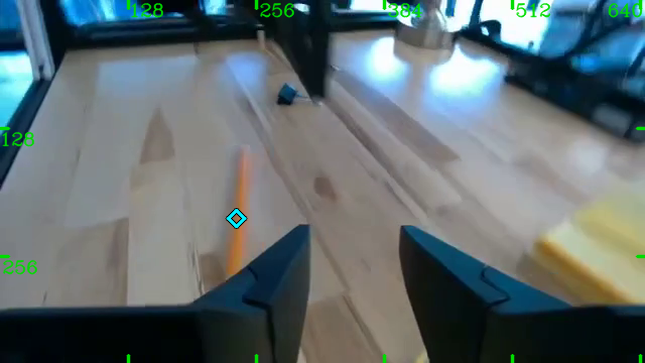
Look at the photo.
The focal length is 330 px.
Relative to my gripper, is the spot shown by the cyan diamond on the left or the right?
left

